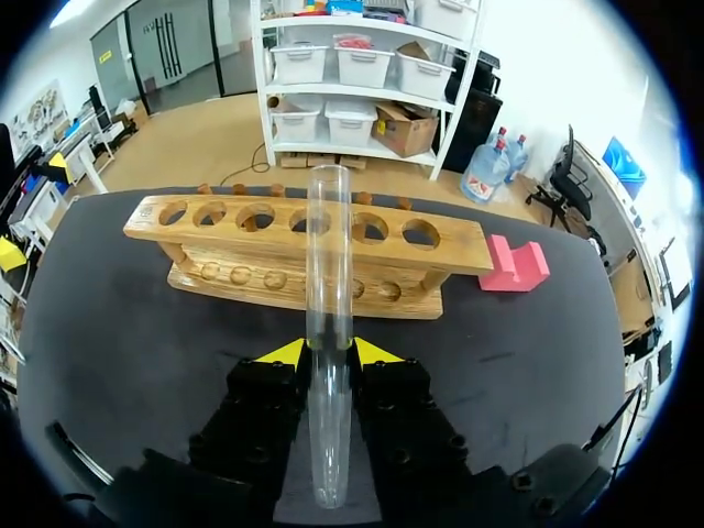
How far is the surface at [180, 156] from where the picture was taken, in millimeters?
1599
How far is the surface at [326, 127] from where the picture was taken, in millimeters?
1339
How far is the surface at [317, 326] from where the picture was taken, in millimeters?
96
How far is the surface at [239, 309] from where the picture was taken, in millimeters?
176
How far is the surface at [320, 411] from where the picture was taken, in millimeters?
84
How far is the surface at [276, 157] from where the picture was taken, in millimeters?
1497
